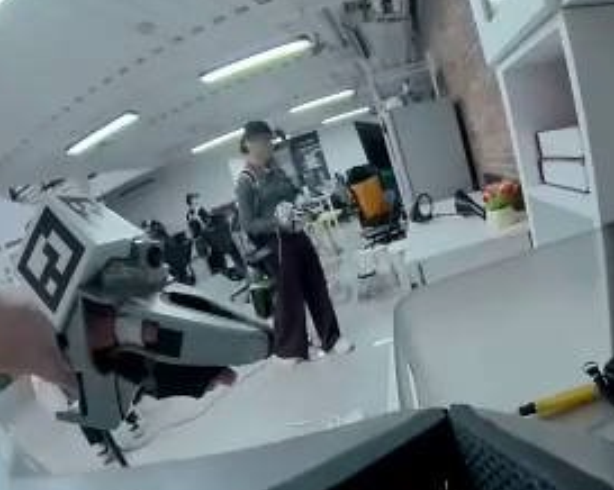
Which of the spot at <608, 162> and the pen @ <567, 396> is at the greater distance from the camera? pen @ <567, 396>
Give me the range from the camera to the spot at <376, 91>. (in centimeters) 302.0
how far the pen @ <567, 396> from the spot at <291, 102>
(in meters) 4.425
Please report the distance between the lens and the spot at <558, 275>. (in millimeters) 322
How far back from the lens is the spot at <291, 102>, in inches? 167.4
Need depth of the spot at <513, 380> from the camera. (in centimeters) 36.0
